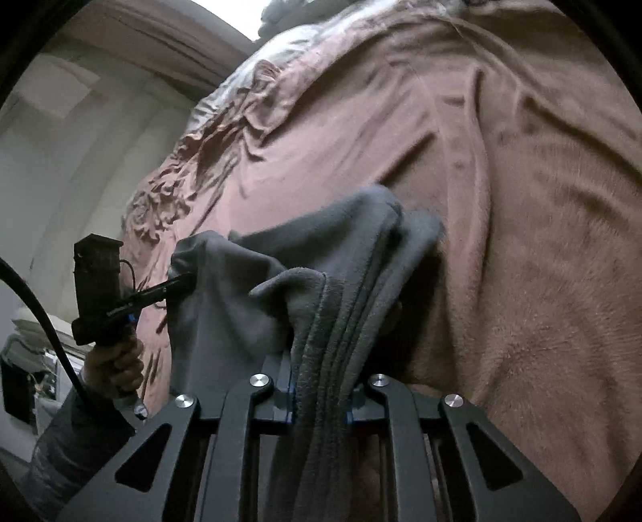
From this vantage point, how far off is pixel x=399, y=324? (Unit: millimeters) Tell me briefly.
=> Pixel x=399, y=324 appears at a camera distance of 137 millimetres.
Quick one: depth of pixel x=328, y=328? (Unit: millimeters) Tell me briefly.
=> The range from the camera to pixel x=328, y=328 is 99 millimetres.
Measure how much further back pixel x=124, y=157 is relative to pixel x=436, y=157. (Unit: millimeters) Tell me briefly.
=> Taking pixel x=436, y=157 as the reference, pixel x=124, y=157 is farther away by 918 millimetres.
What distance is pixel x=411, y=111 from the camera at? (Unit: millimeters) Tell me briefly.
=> Pixel x=411, y=111 lies at roughly 220 millimetres from the camera.
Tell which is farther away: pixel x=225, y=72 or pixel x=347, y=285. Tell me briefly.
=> Of pixel x=225, y=72 and pixel x=347, y=285, the one sitting further away is pixel x=225, y=72.
